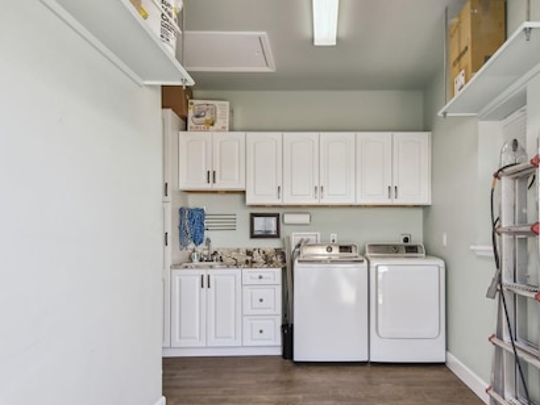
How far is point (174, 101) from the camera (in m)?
3.596
